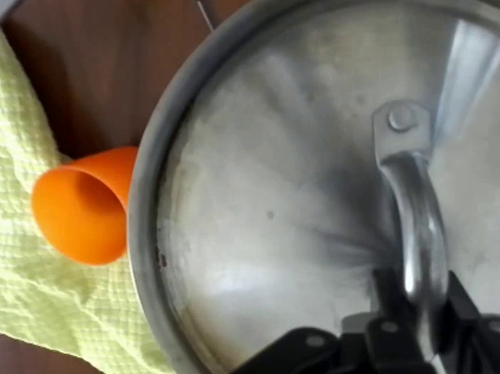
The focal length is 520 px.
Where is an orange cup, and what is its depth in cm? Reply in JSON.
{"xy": [80, 216], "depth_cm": 40.7}
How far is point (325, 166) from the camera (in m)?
0.19
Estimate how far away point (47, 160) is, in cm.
41.7
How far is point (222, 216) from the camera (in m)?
0.20
